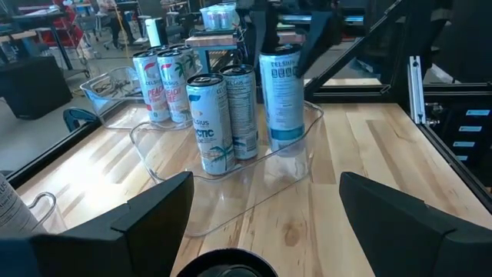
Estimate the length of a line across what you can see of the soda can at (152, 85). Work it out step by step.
Physical size: about 5.0 cm
Edges: (141, 88), (162, 84)
Size in pixels = sqrt((162 - 141)^2 + (88 - 84)^2) = 21 px
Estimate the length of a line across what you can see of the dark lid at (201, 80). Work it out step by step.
Physical size: about 5.1 cm
Edges: (187, 82), (222, 78)
Size in pixels = sqrt((222 - 187)^2 + (82 - 78)^2) = 35 px
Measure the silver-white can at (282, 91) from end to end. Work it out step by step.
Physical size: about 13.5 cm
Edges: (279, 47), (287, 145)
Size in pixels = sqrt((287 - 279)^2 + (145 - 47)^2) = 98 px
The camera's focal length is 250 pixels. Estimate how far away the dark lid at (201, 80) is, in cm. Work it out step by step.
Distance from the camera = focal length * physical size / size in pixels = 250 * 5.1 / 35 = 36.4 cm
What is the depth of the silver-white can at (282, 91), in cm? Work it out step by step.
Distance from the camera = focal length * physical size / size in pixels = 250 * 13.5 / 98 = 34.4 cm
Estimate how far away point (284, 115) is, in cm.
34.3
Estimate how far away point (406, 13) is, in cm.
51.4
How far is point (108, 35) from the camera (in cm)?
411.7
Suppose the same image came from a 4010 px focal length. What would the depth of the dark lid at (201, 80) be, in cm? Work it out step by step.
Distance from the camera = focal length * physical size / size in pixels = 4010 * 5.1 / 35 = 584.3 cm
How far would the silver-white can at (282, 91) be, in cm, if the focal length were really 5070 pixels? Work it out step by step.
Distance from the camera = focal length * physical size / size in pixels = 5070 * 13.5 / 98 = 698.4 cm
